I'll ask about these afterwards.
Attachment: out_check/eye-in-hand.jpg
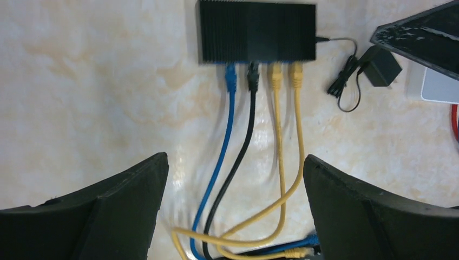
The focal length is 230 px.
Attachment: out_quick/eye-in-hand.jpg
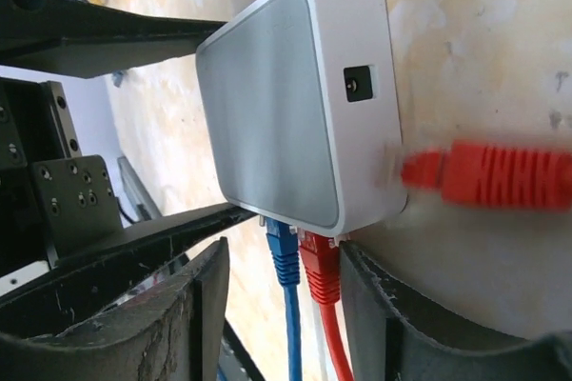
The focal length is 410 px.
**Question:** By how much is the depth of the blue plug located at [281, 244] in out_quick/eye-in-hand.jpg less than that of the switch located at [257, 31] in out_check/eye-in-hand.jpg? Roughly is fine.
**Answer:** 9 centimetres

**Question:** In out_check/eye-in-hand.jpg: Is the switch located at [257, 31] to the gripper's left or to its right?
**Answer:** right

